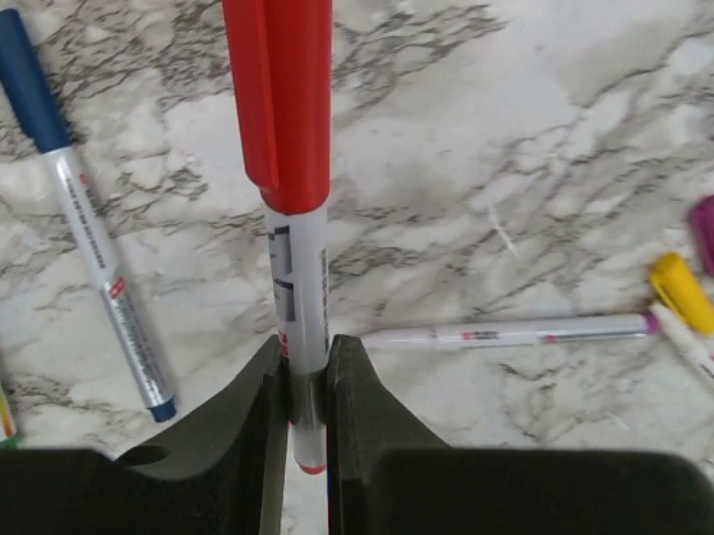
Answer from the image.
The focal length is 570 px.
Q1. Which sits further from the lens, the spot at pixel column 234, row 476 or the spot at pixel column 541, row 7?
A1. the spot at pixel column 541, row 7

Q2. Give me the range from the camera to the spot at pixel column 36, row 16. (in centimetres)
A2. It's roughly 17.4 cm from the lens.

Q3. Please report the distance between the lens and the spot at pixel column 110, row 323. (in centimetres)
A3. Roughly 19.8 cm from the viewpoint.

